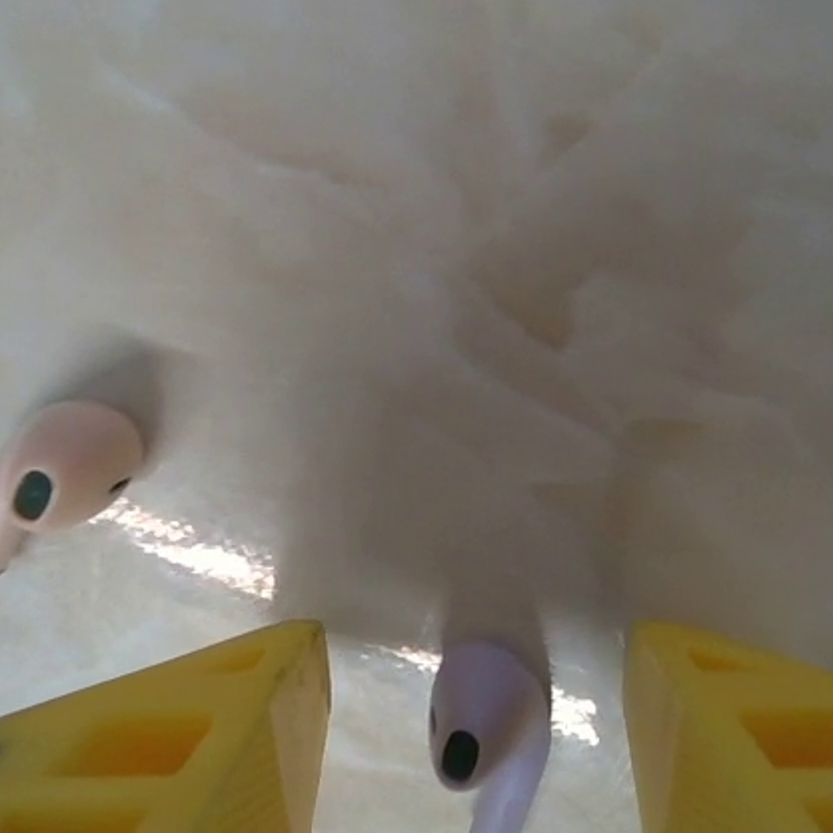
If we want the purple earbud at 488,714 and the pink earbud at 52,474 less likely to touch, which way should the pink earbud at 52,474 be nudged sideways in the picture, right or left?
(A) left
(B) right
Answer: (A) left
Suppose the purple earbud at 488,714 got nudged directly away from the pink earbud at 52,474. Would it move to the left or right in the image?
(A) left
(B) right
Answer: (B) right
